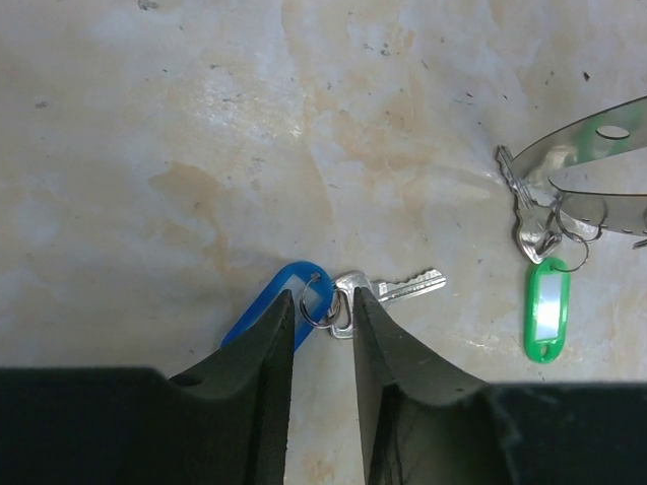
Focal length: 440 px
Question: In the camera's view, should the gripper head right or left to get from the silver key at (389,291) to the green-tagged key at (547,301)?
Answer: right

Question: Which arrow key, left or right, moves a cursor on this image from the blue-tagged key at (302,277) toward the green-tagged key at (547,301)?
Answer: right

